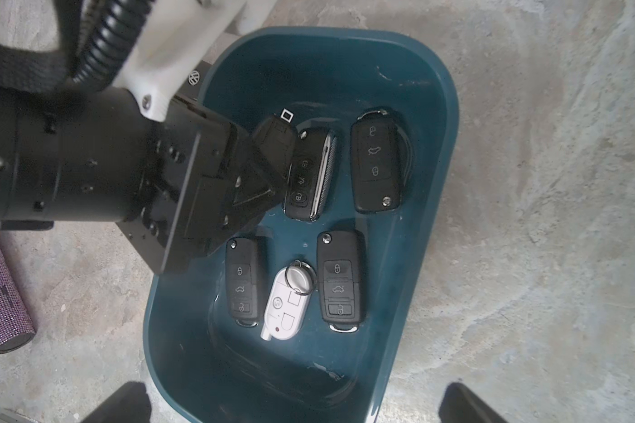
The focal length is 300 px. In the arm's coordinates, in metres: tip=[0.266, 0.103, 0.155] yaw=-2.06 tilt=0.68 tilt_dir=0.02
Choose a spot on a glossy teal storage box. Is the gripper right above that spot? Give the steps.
Glossy teal storage box: at (284, 400)
Spot straight below the gripper: (361, 320)
Error right in the picture: about -0.061 m
Error up in the picture: about -0.061 m
Picture right, in the arm's axes = (cos(yaw), sin(yaw)) = (cos(-2.06), sin(-2.06)) = (-0.470, -0.883)
Picture up, in the arm's axes = (-sin(yaw), cos(yaw)) = (0.883, -0.470)
Move = error right * picture right + error up * picture up = -0.061 * (-0.470, -0.883) + (-0.061) * (0.883, -0.470) = (-0.025, 0.083) m
Goal = tip + move = (0.266, 0.103) + (-0.025, 0.083) = (0.241, 0.186) m
Distance to move = sqrt((-0.025)^2 + 0.083^2) = 0.087 m
Lined up (within 0.02 m)? 0.087 >= 0.02, so no
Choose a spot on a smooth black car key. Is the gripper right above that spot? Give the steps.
Smooth black car key: at (245, 257)
Spot straight below the gripper: (361, 320)
Error right in the picture: about -0.091 m
Error up in the picture: about 0.041 m
Picture right, in the arm's axes = (cos(yaw), sin(yaw)) = (cos(-2.06), sin(-2.06)) = (-0.470, -0.883)
Picture up, in the arm's axes = (-sin(yaw), cos(yaw)) = (0.883, -0.470)
Move = error right * picture right + error up * picture up = -0.091 * (-0.470, -0.883) + 0.041 * (0.883, -0.470) = (0.079, 0.061) m
Goal = tip + move = (0.266, 0.103) + (0.079, 0.061) = (0.345, 0.164) m
Distance to move = sqrt(0.079^2 + 0.061^2) = 0.100 m
Lined up (within 0.02 m)? 0.100 >= 0.02, so no
